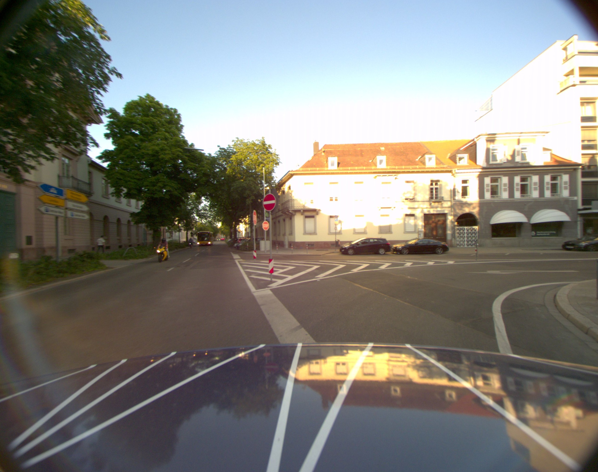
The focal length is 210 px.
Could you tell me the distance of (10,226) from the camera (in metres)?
13.5

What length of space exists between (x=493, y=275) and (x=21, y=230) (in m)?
27.4

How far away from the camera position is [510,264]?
11.7 m

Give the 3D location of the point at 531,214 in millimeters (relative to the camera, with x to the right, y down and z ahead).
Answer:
(24138, -2515, 21930)

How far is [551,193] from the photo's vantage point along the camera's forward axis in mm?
23493

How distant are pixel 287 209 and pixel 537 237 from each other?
26.8 m

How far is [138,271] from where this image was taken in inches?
436

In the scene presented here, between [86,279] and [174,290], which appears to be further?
[86,279]

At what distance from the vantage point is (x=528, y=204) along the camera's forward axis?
21.9 meters

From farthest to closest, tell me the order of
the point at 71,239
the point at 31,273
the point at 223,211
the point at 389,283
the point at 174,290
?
1. the point at 223,211
2. the point at 71,239
3. the point at 31,273
4. the point at 389,283
5. the point at 174,290

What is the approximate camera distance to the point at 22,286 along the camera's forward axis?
7.04m

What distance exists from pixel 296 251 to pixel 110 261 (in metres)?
14.9

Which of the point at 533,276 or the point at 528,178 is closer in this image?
the point at 533,276

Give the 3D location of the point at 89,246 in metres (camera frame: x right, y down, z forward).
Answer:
(-20.02, 0.81, 19.92)

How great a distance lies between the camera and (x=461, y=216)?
24308mm

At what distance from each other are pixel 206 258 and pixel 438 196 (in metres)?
24.1

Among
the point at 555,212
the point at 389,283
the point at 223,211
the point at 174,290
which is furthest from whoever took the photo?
the point at 223,211

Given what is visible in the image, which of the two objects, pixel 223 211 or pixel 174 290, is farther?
pixel 223 211

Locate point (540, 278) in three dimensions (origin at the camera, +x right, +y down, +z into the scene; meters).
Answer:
(9.59, 1.59, 8.39)

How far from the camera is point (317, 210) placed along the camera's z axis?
22086 millimetres

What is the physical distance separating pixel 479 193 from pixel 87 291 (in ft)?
101

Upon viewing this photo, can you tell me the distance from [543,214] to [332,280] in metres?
27.2

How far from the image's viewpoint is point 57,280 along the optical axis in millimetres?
8690
